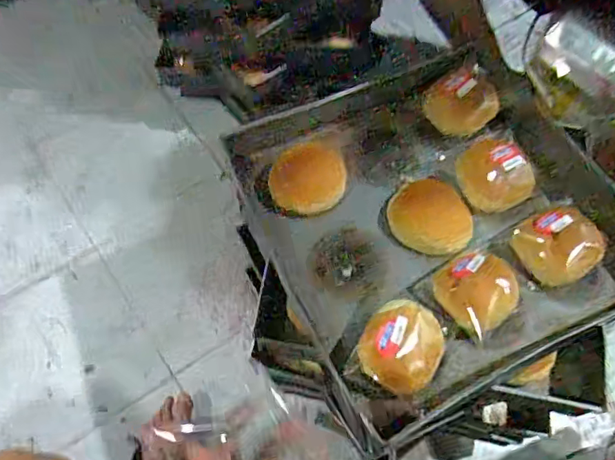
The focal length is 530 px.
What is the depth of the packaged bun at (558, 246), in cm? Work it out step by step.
Edges: (524, 268), (593, 223)
Actual span ≈ 10.2 cm
Span in pixels = sqrt((593 - 524)^2 + (268 - 223)^2) = 82 px
Depth = focal length * actual span / span in pixels = 530 * 10.2 / 82 = 65.9 cm
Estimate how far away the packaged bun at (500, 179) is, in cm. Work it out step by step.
Edges: (455, 174), (535, 174)
Actual span ≈ 10.5 cm
Span in pixels = 535 - 455 = 80 px
Depth = focal length * actual span / span in pixels = 530 * 10.5 / 80 = 69.6 cm
